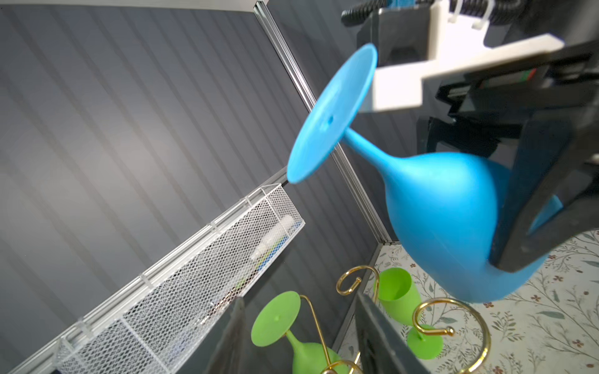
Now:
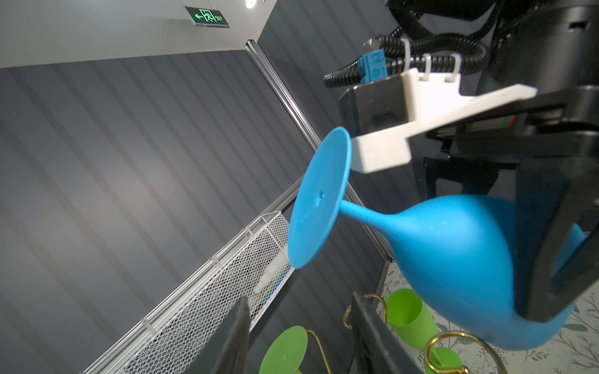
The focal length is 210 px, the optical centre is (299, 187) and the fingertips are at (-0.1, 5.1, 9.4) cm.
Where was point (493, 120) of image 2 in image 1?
[511, 75]
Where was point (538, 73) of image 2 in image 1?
[569, 25]
